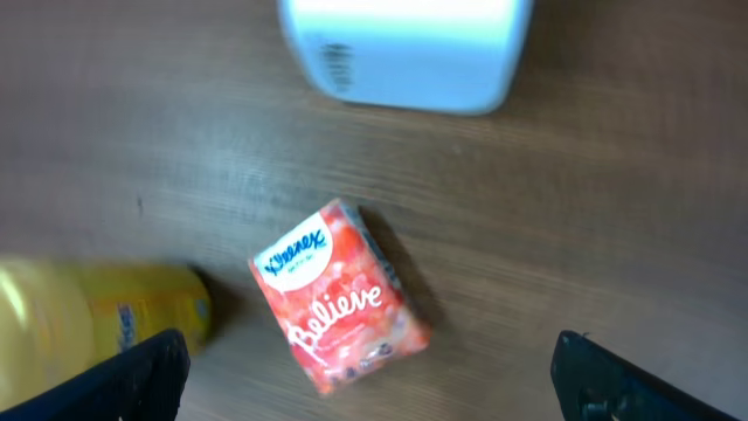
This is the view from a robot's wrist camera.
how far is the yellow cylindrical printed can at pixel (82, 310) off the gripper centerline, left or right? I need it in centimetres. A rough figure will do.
10 left
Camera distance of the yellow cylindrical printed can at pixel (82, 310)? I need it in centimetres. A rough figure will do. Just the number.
13
